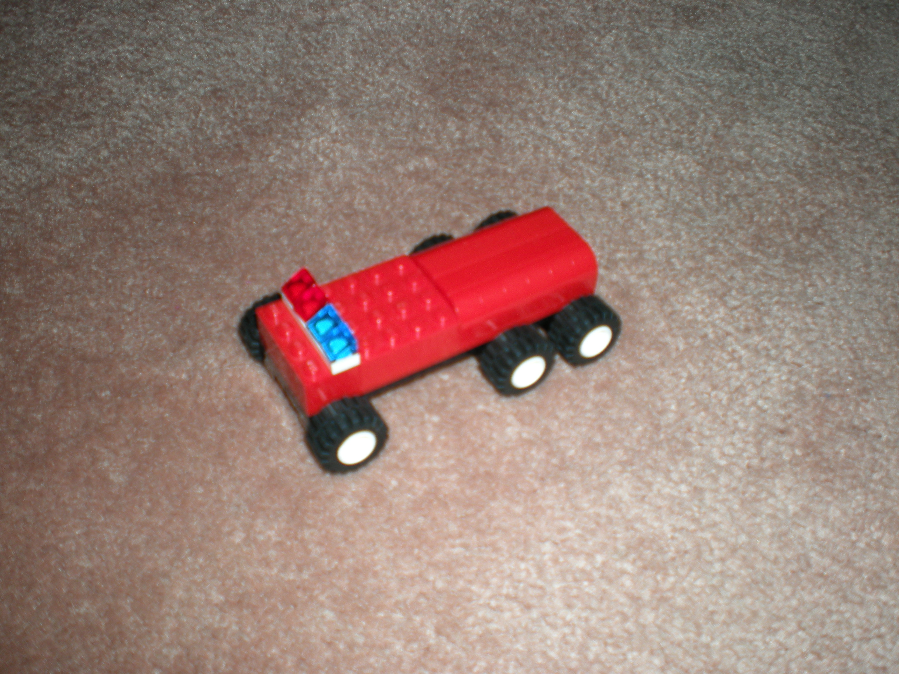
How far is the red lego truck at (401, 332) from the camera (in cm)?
29.2
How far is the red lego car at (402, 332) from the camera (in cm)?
29.2
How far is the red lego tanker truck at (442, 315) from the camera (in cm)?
29.2
